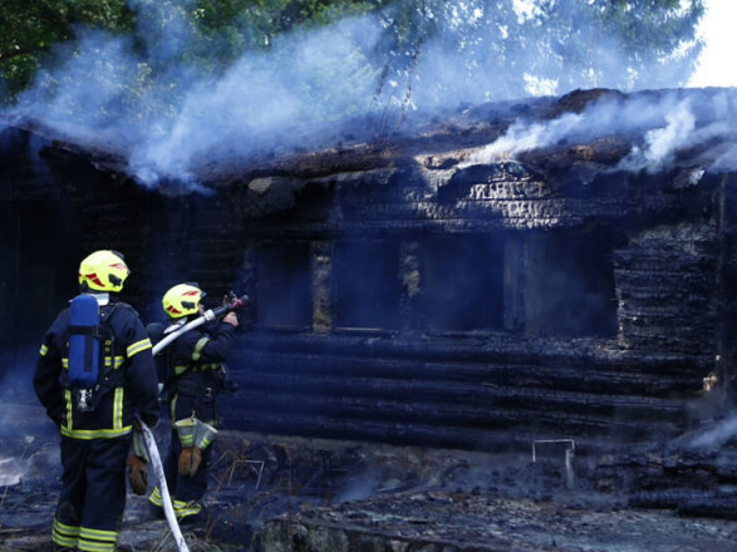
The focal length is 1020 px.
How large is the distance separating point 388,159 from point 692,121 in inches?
119

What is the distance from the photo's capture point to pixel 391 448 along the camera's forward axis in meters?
10.6

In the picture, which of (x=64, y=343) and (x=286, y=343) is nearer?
(x=64, y=343)

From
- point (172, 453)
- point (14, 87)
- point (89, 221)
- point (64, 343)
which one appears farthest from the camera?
point (14, 87)

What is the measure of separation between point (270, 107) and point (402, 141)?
9142mm

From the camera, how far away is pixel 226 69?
20519mm

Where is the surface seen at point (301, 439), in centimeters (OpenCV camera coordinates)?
(-74, 182, 1127)

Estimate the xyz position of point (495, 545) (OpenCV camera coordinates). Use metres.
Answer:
(0.77, 1.64, 6.27)

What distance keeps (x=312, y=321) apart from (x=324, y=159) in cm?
183

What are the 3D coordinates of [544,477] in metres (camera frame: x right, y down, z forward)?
(1.58, 1.82, 9.32)

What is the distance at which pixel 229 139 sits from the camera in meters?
13.5

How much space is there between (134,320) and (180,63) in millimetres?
13527

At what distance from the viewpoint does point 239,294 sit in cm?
1163

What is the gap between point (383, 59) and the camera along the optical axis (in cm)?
2941

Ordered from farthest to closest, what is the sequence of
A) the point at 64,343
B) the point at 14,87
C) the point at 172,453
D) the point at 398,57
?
the point at 398,57, the point at 14,87, the point at 172,453, the point at 64,343

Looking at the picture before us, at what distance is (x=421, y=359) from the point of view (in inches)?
418

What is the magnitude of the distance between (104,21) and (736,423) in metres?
13.7

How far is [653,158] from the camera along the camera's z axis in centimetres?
915

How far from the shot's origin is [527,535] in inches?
266

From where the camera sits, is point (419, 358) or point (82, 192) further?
point (82, 192)

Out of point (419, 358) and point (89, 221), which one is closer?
point (419, 358)

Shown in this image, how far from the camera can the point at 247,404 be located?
1167 centimetres

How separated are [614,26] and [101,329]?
27.6 m
